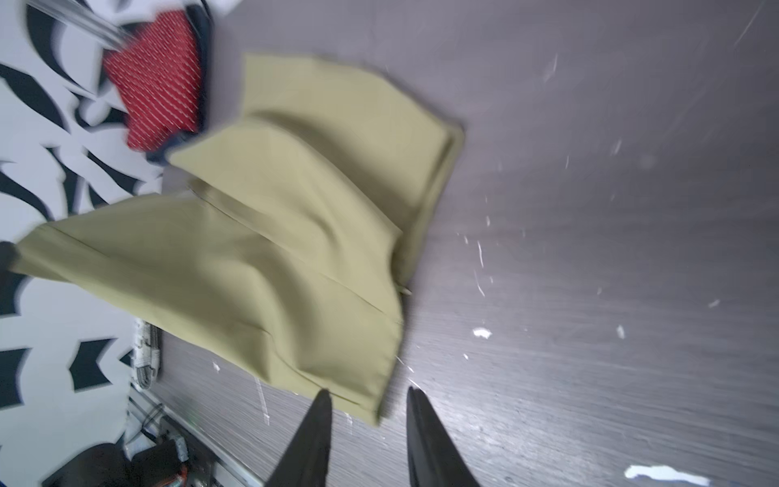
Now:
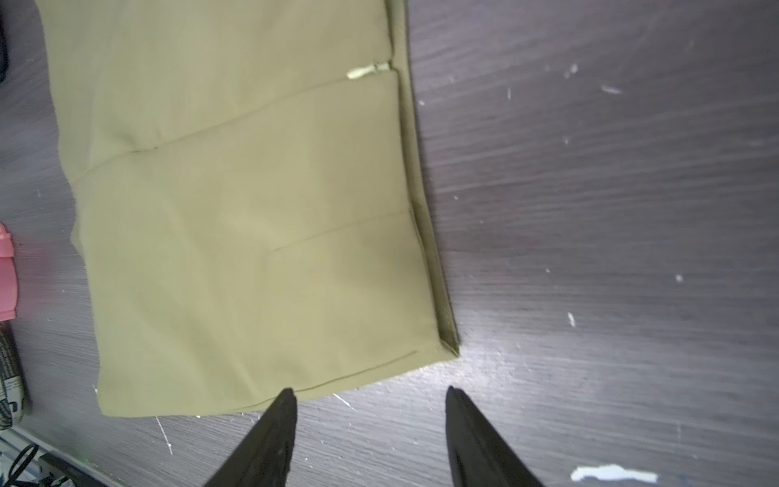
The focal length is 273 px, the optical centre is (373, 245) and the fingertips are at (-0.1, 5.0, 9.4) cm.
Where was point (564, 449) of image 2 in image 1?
[617, 447]
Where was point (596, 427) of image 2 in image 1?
[646, 429]
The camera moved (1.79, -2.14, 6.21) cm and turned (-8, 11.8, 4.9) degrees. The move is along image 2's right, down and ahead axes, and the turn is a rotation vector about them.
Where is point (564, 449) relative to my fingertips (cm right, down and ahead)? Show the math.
In image 1: (617, 447)
Lens distortion: small
With the camera's turn undone = (617, 447) rotated by (8, -11.8, -4.9) degrees = (528, 357)
Shift in y = 357 − 449 = -92 px
Pixels from centre = 357 − 245 = 112 px
Depth = (focal length × move down − pixels from centre × move ahead) ÷ shift = (273 × (-2.14) − 112 × 6.21) ÷ (-92) = (-584.22 − 695.52) ÷ (-92) = -1279.74 ÷ (-92) = 13.9 cm
Right of the camera ≈ 9.8 cm
Down from the camera ≈ 9.8 cm
From the fingertips = (right, down, depth) − fingertips = (9.8, 9.8, 13.9) − (-0.1, 5.0, 9.4) = (9.9, 4.8, 4.5) cm
Is that point where the fingertips would close? no
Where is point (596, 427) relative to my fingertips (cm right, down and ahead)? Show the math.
In image 1: (646, 429)
Lens distortion: small
With the camera's turn undone = (646, 429) rotated by (8, -11.8, -4.9) degrees = (548, 339)
Shift in y = 339 − 427 = -88 px
Pixels from centre = 339 − 245 = 94 px
Depth = (focal length × move down − pixels from centre × move ahead) ÷ shift = (273 × (-2.14) − 94 × 6.21) ÷ (-88) = (-584.22 − 583.74) ÷ (-88) = -1167.96 ÷ (-88) = 13.3 cm
Right of the camera ≈ 10.9 cm
Down from the camera ≈ 8.3 cm
From the fingertips = (right, down, depth) − fingertips = (10.9, 8.3, 13.3) − (-0.1, 5.0, 9.4) = (11.0, 3.3, 3.9) cm
Is that point where the fingertips would close? no
